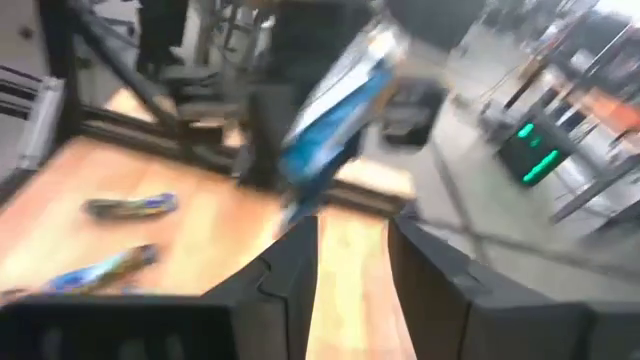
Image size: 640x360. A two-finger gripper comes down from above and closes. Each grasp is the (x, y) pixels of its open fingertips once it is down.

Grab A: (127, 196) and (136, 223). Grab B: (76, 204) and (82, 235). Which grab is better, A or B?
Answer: A

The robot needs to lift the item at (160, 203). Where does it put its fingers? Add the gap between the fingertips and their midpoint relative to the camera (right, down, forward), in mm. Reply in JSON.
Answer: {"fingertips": [[129, 195], [133, 225]], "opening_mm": 63, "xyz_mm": [-299, 50, 514]}

